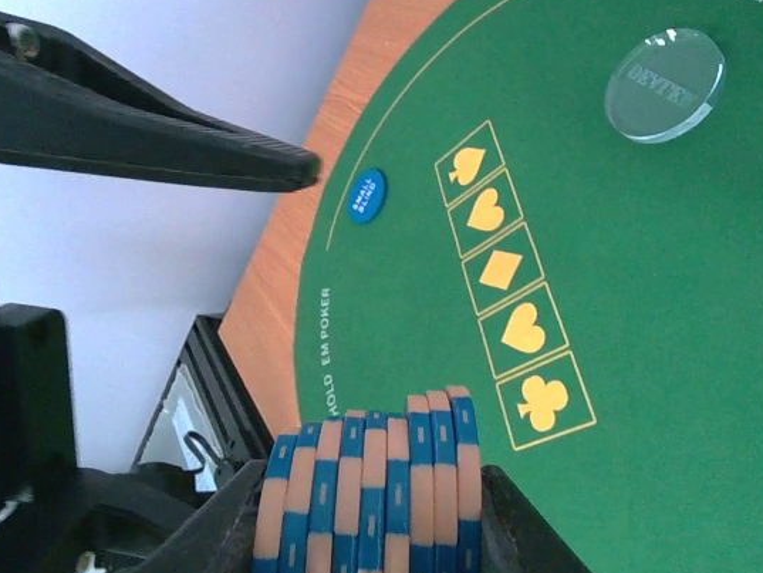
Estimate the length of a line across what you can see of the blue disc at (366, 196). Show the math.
True size ≈ 4.8 cm
Edges: (360, 222), (374, 168)
Size in pixels = sqrt((374 - 360)^2 + (222 - 168)^2) = 56 px
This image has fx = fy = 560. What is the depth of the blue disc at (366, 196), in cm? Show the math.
Depth = focal length * true size / size in pixels = 560 * 4.8 / 56 = 48.0 cm
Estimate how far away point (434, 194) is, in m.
0.429
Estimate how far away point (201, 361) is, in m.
0.680
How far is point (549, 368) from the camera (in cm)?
32.5
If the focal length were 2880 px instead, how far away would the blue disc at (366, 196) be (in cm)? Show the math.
Depth = focal length * true size / size in pixels = 2880 * 4.8 / 56 = 246.9 cm
